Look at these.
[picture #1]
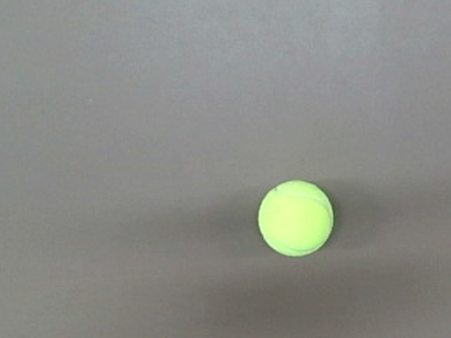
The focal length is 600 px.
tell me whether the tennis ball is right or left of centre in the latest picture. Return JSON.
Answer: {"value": "right"}
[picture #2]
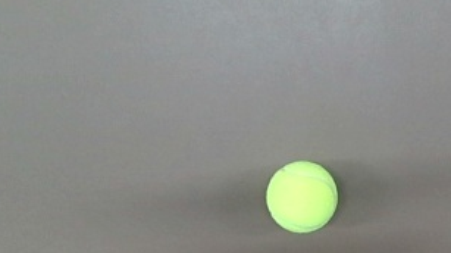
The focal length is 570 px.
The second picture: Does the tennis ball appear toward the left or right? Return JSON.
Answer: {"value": "right"}
